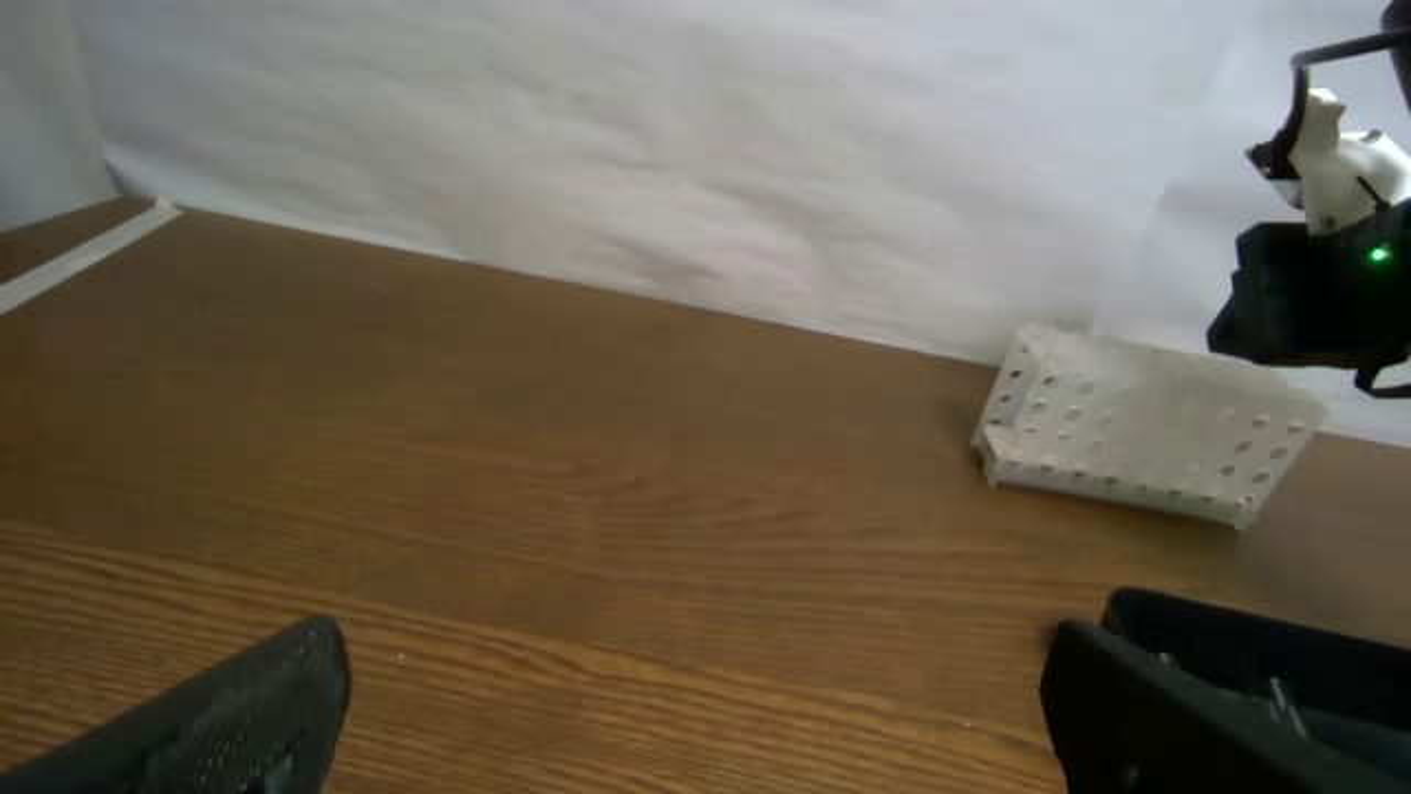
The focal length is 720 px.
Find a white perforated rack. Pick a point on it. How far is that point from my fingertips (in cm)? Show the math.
Where the fingertips would meet: pixel (692, 663), depth ≈ 9.6 cm
White perforated rack: pixel (1129, 422), depth ≈ 45.1 cm
Forward = object depth - fingertip depth = 45.1 - 9.6 = 35.5 cm
Right of the fingertips ≈ 27.9 cm
Down from the fingertips ≈ -2.1 cm
Distance = √(forward² + right² + down²) = √(35.5² + 27.9² + (-2.1)²) = 45.2 cm
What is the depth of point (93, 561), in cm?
30.8
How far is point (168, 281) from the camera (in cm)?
53.3
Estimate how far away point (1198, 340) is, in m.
0.608
